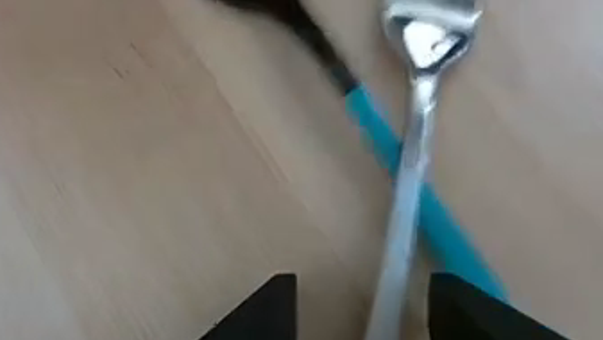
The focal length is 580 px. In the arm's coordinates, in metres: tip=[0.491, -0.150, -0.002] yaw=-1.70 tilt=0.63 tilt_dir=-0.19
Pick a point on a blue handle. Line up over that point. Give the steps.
Blue handle: at (458, 258)
Spot straight below the gripper: (359, 298)
Offset right in the image ≈ 0.019 m
Offset up in the image ≈ 0.008 m
Image right, in the arm's axes = (cos(yaw), sin(yaw)) = (cos(-1.70), sin(-1.70)) = (-0.129, -0.992)
Image up, in the arm's axes = (-sin(yaw), cos(yaw)) = (0.992, -0.129)
Move = offset right × image right + offset up × image up = 0.019 × (-0.129, -0.992) + 0.008 × (0.992, -0.129) = (0.005, -0.020) m
New position = tip + move = (0.491, -0.150) + (0.005, -0.020) = (0.496, -0.170) m
Length of the move = √(0.005² + (-0.020)²) = 0.021 m
Lined up before the move (within 0.02 m)? 0.021 ≥ 0.02, so no
